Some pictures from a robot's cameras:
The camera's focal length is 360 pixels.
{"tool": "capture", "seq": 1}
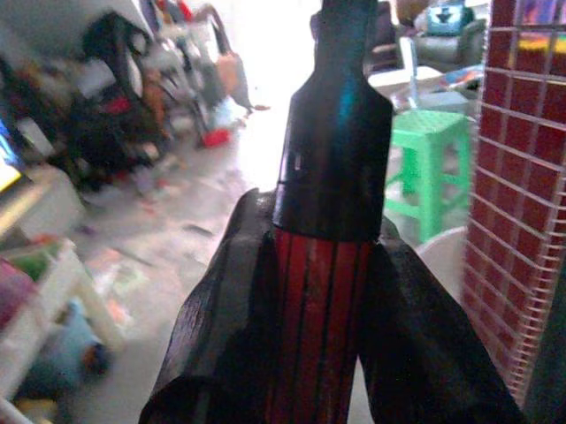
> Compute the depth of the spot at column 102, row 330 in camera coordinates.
105.7 cm
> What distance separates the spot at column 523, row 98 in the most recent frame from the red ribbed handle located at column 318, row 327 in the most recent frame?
47.5 cm
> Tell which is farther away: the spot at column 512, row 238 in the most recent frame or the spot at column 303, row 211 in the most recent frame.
the spot at column 512, row 238 in the most recent frame
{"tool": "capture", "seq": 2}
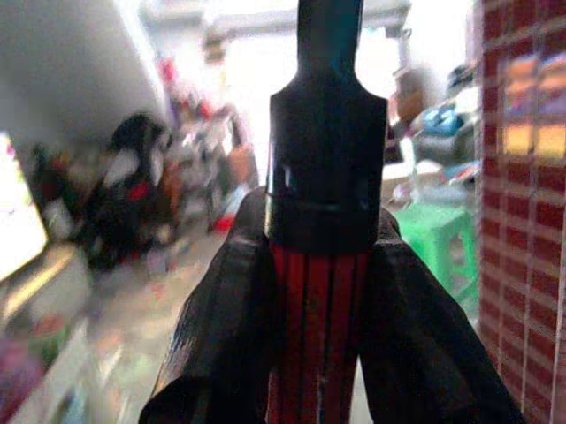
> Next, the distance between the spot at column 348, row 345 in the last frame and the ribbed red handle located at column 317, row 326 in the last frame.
0.9 cm
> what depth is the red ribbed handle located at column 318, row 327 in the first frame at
7.2 cm
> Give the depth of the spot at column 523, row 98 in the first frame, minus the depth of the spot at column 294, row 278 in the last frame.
36.0 cm
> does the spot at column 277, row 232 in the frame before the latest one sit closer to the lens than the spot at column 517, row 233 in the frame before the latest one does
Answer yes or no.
yes
